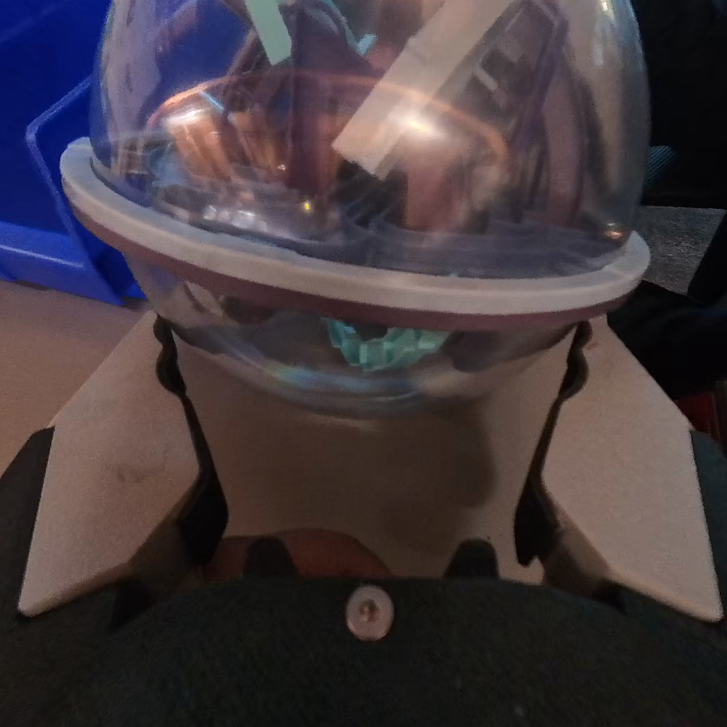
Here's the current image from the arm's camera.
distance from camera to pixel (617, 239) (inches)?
3.2 in

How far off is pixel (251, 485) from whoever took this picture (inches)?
6.7 in

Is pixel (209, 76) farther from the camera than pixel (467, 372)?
No

